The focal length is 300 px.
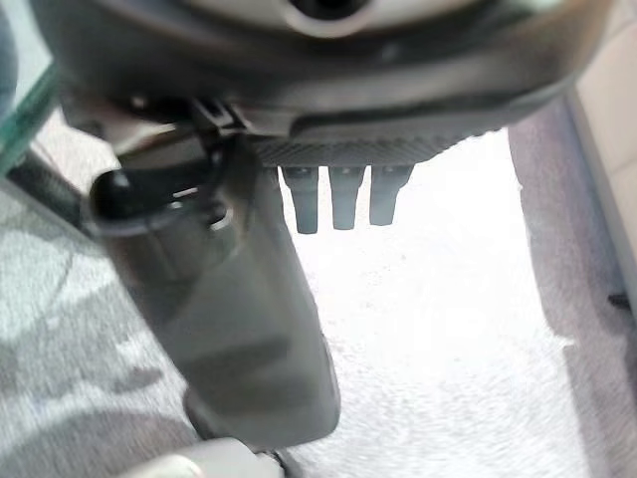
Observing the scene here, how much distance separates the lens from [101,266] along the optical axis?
1.430ft

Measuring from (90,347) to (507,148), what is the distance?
2.703ft

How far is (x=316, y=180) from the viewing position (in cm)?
11.2

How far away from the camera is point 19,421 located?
347mm

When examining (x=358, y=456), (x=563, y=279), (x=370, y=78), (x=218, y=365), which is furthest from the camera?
(x=563, y=279)

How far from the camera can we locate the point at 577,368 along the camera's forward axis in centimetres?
45.0

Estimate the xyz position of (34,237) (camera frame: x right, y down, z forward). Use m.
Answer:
(-0.417, -0.015, 0.436)

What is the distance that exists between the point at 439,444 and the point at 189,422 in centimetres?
31.8

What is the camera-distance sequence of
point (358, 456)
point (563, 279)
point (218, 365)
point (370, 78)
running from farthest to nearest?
1. point (563, 279)
2. point (358, 456)
3. point (218, 365)
4. point (370, 78)

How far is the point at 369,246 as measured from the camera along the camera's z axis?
494mm

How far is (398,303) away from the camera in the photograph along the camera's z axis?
0.459 m

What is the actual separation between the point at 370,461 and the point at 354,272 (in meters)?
0.247

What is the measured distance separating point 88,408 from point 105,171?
0.442 m

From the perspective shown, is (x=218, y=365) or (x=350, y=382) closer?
(x=218, y=365)

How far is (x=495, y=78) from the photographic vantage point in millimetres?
46

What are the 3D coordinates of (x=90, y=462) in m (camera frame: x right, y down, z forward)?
(-0.265, 0.248, 0.341)

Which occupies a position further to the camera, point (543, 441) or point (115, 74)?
point (543, 441)

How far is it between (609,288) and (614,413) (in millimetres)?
212

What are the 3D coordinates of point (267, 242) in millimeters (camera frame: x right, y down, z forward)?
(-11, -1, 64)

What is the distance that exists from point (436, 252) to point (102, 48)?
1.707 ft

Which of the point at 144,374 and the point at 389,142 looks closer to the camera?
the point at 389,142

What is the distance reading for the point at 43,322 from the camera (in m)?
0.397

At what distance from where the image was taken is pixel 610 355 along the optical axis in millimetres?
467
